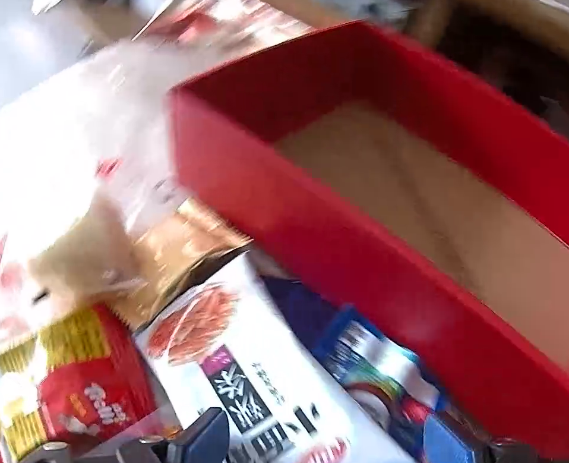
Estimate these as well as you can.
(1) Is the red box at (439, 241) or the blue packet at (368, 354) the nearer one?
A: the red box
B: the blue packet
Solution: B: the blue packet
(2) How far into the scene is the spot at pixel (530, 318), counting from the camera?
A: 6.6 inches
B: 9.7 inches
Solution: B: 9.7 inches
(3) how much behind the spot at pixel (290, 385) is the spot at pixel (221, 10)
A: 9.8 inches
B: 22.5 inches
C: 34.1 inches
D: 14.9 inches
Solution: A: 9.8 inches
